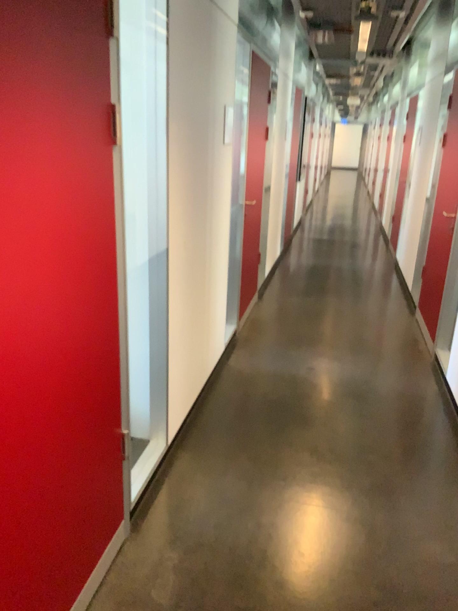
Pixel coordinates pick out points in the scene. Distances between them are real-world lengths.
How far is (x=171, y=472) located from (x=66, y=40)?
190cm

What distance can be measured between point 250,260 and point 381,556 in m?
2.67

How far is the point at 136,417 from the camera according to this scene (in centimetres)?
195

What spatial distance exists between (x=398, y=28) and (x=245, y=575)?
3.30m

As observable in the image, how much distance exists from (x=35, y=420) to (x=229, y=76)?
6.91 feet

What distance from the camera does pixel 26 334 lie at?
1.22 metres

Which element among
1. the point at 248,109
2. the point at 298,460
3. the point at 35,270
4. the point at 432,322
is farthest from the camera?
the point at 432,322

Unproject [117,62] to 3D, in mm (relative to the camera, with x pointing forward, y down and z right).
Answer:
(1539, -713, -335)

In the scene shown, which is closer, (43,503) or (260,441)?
(43,503)

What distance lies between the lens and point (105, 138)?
1530mm

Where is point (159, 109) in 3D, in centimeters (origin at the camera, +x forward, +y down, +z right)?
(194, -72, -26)

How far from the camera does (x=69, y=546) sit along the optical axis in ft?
5.11

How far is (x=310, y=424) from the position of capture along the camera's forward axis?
9.56 feet

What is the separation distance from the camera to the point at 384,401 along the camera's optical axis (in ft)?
10.6

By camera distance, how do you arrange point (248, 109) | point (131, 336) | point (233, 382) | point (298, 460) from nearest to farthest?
point (131, 336)
point (298, 460)
point (233, 382)
point (248, 109)

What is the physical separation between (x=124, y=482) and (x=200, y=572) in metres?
0.43

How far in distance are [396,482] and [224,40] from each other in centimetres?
237

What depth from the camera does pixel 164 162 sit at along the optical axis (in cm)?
198

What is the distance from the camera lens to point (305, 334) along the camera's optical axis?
4.25 metres

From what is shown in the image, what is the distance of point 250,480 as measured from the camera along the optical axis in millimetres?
2420

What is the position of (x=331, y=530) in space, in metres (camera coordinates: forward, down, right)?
(2.14, 0.97, 0.43)

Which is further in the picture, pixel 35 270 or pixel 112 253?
pixel 112 253

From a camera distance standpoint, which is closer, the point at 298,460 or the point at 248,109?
the point at 298,460
